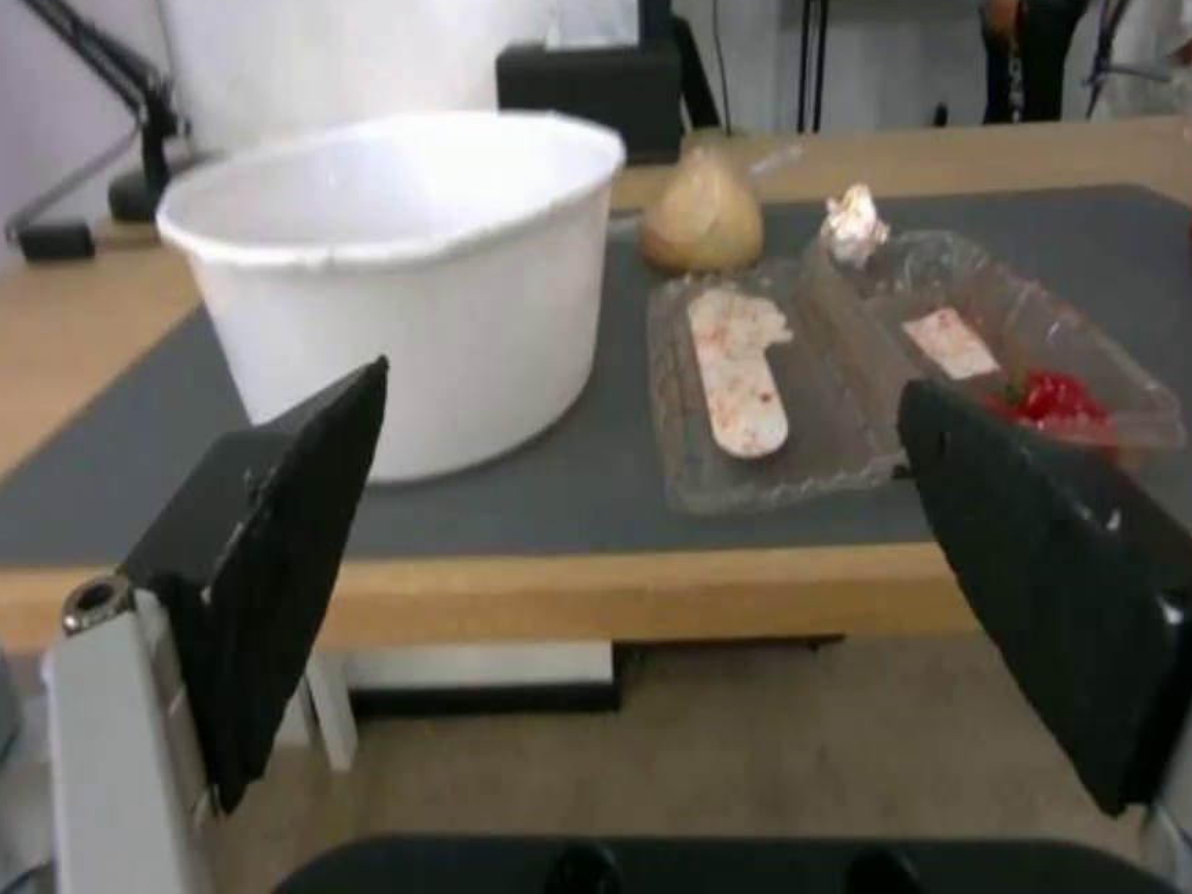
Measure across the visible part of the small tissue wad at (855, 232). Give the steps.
Actual size: about 4.7 cm
Endpoints: (837, 198), (868, 258)
Apparent size = sqrt((868 - 837)^2 + (258 - 198)^2) = 68 px
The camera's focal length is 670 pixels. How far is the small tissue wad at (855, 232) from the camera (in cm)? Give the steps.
Depth = focal length * actual size / apparent size = 670 * 4.7 / 68 = 46.3 cm
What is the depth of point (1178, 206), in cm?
54.7
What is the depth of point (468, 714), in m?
1.227
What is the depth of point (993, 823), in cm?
101.5
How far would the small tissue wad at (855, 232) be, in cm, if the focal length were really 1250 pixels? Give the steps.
Depth = focal length * actual size / apparent size = 1250 * 4.7 / 68 = 86.4 cm
